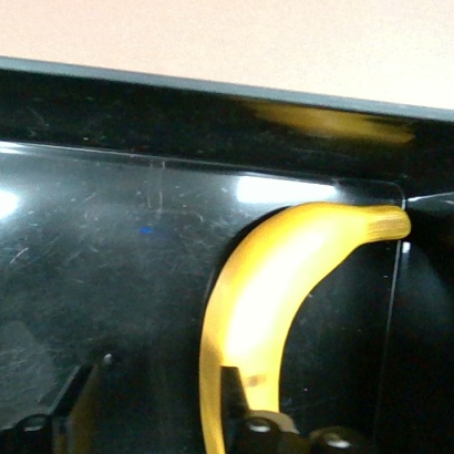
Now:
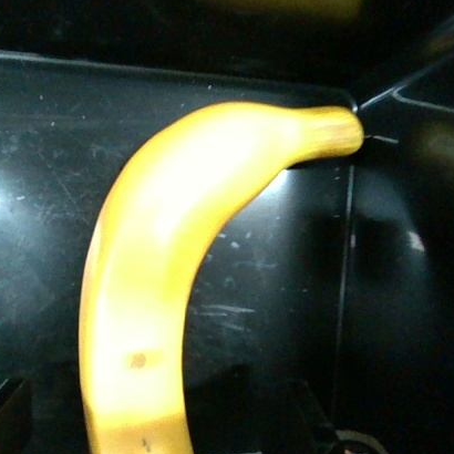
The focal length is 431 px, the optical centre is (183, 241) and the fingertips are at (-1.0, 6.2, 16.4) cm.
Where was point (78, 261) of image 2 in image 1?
[197, 304]
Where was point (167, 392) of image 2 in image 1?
[269, 402]
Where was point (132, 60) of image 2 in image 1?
[244, 162]
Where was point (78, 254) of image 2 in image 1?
[197, 299]
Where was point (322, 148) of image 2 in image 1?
[381, 236]
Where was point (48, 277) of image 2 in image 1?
[175, 314]
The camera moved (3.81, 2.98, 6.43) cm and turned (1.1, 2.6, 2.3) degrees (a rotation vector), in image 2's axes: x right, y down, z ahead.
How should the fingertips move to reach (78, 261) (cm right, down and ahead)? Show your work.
Same point in image 1: (197, 304)
Lens distortion: small
With the camera's turn undone = (197, 304) rotated by (-1.1, -2.6, -2.3) degrees = (180, 312)
Shift in x = 180 − 78 = 102 px
Pixels from centre = 180 − 183 = -3 px
Depth = (focal length × move right − pixels from centre × move ahead) / shift = (431 × 3.81 − (-3) × 6.43) / 102 = (1642.11 − (-19.29)) / 102 = 1661.4 / 102 = 16.3 cm
Right of the camera = (x − centre x) × depth / focal length = (78 − 183) × 16.3 / 431 = -4.0 cm
Down from the camera = (y − centre y) × depth / focal length = (261 − 241) × 16.3 / 431 = 0.8 cm
Offset = (right, down, depth) − fingertips = (-4.0, 0.8, 16.3) − (-1.0, 6.2, 16.4) = (-3.0, -5.4, -0.1) cm
Between the fingers? no
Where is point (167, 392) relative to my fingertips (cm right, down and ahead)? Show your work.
Same point in image 1: (269, 402)
Lens distortion: small
With the camera's turn undone = (269, 402) rotated by (-1.1, -2.6, -2.3) degrees = (256, 407)
Shift in x = 256 − 167 = 89 px
Pixels from centre = 256 − 183 = 73 px
Depth = (focal length × move right − pixels from centre × move ahead) / shift = (431 × 3.81 − 73 × 6.43) / 89 = (1642.11 − 469.39) / 89 = 1172.72 / 89 = 13.2 cm
Right of the camera = (x − centre x) × depth / focal length = (167 − 183) × 13.2 / 431 = -0.5 cm
Down from the camera = (y − centre y) × depth / focal length = (392 − 241) × 13.2 / 431 = 4.6 cm
Offset = (right, down, depth) − fingertips = (-0.5, 4.6, 13.2) − (-1.0, 6.2, 16.4) = (0.5, -1.6, -3.2) cm
Between the fingers? no
